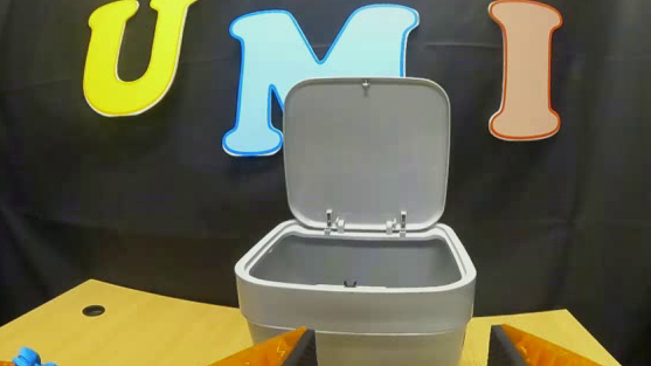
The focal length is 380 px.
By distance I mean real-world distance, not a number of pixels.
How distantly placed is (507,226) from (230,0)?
720mm

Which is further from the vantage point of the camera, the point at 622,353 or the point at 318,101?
the point at 622,353

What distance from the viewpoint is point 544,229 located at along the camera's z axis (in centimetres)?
61.9

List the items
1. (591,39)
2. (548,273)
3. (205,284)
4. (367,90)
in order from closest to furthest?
(367,90)
(591,39)
(548,273)
(205,284)

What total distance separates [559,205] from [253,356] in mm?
673

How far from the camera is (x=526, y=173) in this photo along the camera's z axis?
60.6 cm

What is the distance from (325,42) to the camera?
1.978ft

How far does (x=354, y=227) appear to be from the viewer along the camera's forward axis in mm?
447

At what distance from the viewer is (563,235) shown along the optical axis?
61.5 cm

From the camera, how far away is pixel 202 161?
67.8 cm

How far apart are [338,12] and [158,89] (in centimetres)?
37.2

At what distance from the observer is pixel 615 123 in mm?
534

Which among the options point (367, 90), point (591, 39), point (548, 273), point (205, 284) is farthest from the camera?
point (205, 284)

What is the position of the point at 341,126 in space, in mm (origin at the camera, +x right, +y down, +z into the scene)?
(17, -71, 413)

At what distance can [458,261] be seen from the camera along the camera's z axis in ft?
1.022

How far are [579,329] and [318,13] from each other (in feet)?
2.726

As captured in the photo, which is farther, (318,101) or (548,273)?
(548,273)

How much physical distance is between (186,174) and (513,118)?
0.617 metres

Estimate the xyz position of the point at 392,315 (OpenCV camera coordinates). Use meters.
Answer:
(0.045, 0.110, 0.255)

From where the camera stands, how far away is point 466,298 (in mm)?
255

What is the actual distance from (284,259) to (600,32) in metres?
0.716

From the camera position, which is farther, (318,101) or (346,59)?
(346,59)

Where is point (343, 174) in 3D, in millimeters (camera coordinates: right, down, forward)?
(20, -11, 431)
